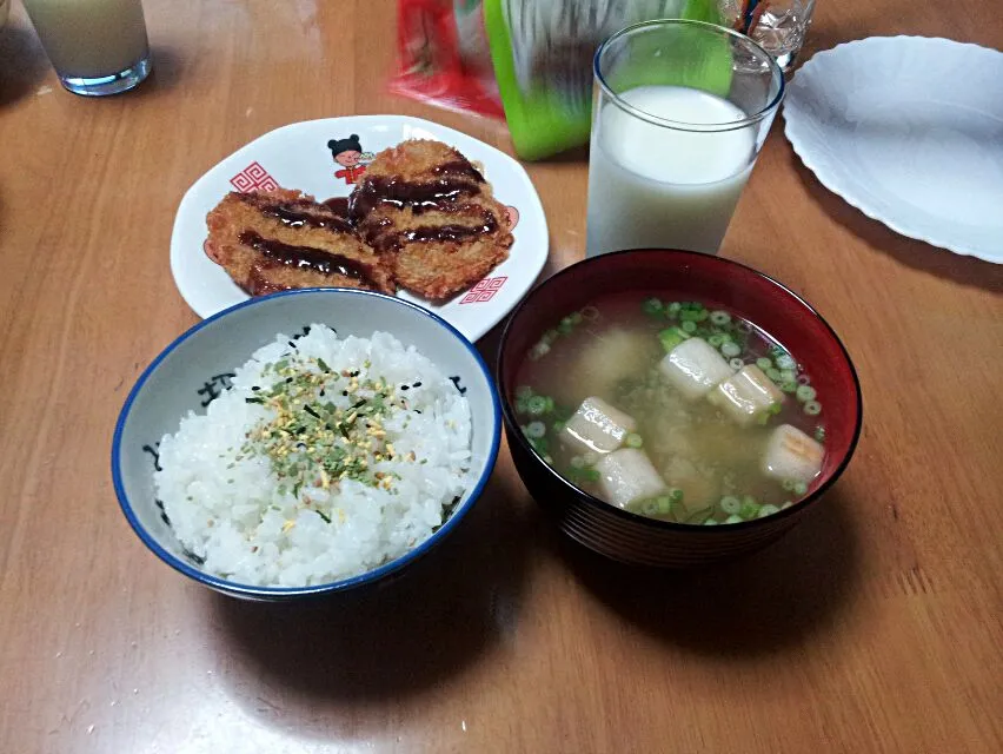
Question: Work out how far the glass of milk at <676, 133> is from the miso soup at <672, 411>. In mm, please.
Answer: 109 mm

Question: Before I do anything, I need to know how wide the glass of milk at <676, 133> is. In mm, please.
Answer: 65 mm

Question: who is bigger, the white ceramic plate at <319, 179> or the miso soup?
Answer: the white ceramic plate

